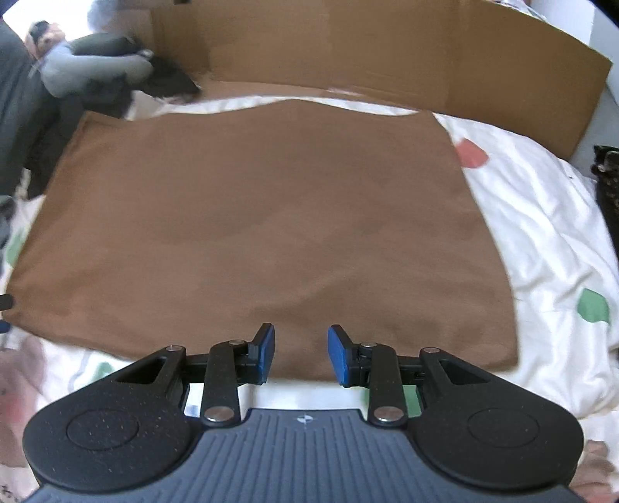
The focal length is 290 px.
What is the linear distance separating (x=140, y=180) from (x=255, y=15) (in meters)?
0.395

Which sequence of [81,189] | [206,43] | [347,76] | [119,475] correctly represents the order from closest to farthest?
[119,475] < [81,189] < [347,76] < [206,43]

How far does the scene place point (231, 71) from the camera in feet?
1.740

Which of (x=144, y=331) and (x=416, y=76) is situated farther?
(x=416, y=76)

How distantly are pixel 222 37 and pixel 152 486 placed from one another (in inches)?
27.29

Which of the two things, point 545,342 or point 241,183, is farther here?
point 241,183

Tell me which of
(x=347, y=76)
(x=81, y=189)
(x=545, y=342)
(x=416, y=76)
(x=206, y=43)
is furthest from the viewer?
(x=206, y=43)

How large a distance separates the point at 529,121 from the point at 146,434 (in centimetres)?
47.0

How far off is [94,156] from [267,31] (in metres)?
0.378

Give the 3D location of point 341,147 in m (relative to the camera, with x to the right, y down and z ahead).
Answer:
(0.035, -0.121, 0.292)

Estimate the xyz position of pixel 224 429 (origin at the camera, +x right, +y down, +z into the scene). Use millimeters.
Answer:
(-18, 36, 53)

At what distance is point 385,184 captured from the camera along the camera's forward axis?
10.19 inches

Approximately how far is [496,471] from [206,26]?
28.89 inches

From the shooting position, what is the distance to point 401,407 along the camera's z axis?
60 mm

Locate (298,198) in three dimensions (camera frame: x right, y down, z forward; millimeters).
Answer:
(-9, -56, 256)

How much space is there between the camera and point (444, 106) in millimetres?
358

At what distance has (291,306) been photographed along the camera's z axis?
0.202 meters

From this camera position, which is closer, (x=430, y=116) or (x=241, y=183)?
(x=241, y=183)

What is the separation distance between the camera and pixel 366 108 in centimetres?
37.0

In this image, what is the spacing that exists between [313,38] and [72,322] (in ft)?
1.749

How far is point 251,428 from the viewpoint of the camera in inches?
2.12

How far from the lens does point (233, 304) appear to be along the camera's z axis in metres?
0.207

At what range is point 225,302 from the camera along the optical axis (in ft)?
0.683
